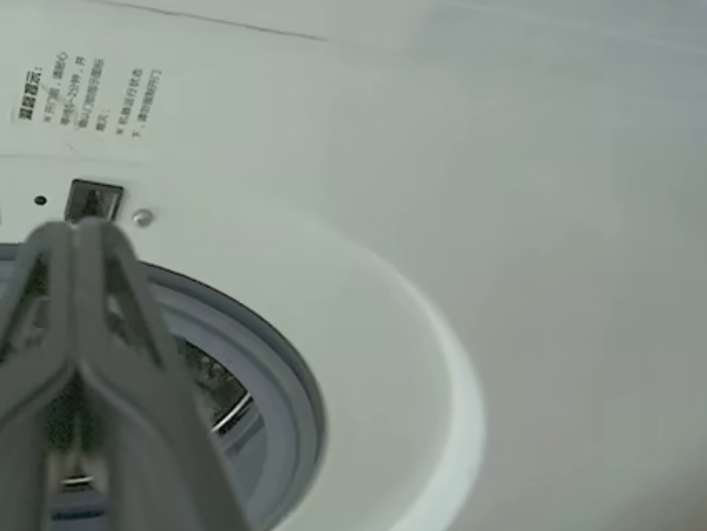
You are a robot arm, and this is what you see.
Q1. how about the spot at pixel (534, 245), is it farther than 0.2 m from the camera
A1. yes

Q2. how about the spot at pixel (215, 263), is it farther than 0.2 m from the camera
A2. yes

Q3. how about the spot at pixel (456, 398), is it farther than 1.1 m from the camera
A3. no

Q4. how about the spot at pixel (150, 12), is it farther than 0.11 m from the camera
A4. yes

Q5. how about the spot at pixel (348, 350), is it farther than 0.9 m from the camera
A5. no

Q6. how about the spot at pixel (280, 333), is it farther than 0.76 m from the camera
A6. no

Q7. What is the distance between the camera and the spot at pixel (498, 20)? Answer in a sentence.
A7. Its depth is about 0.349 m.

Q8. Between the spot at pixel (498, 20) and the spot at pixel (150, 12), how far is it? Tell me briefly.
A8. 0.149 m

